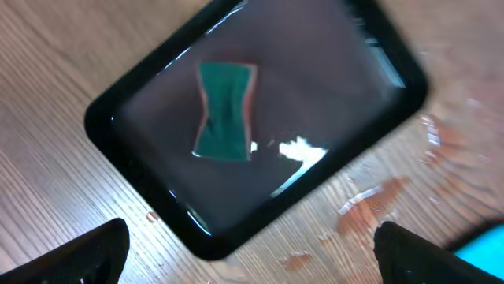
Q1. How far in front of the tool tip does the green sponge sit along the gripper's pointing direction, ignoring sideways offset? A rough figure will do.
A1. 15 centimetres.

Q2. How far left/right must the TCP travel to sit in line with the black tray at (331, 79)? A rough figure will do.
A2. Right by 8 centimetres.

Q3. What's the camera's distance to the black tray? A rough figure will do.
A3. 26 centimetres.

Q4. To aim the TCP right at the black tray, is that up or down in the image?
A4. Up.

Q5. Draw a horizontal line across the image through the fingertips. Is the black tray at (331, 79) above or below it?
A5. Above.

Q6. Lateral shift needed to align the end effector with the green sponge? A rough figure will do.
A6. Left by 2 centimetres.

